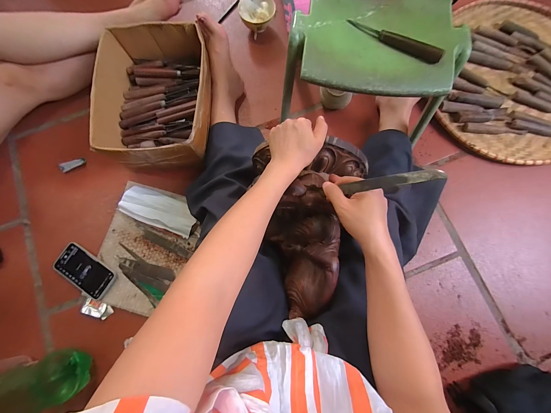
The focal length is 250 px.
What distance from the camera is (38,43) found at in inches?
24.02

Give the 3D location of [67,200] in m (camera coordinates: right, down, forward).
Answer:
(-0.557, -0.017, 0.663)

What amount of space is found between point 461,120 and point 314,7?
1.565 ft

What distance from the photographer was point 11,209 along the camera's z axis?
0.674 m

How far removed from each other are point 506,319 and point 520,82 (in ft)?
2.005

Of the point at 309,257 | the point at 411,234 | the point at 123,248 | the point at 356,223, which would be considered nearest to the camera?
the point at 356,223

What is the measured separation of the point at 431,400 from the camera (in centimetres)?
28.1

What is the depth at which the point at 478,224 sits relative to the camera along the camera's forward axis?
61.3cm

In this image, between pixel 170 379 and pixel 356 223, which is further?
pixel 356 223

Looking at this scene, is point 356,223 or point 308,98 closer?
point 356,223

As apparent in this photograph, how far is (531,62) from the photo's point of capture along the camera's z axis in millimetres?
666

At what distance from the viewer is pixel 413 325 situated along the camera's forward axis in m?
0.305

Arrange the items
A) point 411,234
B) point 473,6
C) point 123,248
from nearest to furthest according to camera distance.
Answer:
point 411,234
point 123,248
point 473,6

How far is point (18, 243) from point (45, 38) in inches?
20.36

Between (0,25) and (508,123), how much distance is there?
1.263 m

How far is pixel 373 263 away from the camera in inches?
12.38

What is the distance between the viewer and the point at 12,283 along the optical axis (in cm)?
63.1

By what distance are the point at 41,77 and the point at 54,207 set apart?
344 millimetres

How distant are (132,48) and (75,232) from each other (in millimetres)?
494

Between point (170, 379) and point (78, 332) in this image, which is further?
point (78, 332)

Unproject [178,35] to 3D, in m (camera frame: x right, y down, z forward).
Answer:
(-0.239, -0.419, 0.606)

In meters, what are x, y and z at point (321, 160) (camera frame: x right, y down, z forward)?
(0.078, -0.078, 0.425)

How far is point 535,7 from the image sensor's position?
0.685m
